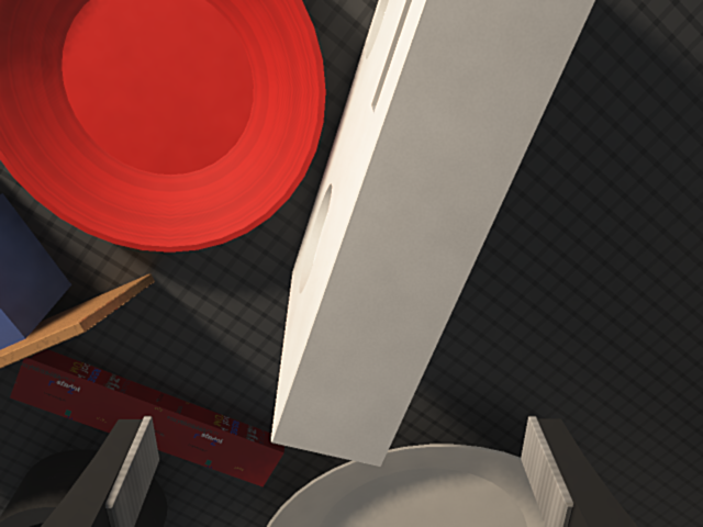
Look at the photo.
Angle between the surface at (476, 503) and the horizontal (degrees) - 0 degrees
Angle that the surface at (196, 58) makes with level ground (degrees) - 0 degrees
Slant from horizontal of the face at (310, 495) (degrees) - 30 degrees
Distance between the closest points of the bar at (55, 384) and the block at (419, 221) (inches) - 5 in
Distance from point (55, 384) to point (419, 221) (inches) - 11 in
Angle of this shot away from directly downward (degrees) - 26 degrees
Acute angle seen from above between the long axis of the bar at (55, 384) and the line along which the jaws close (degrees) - 27 degrees
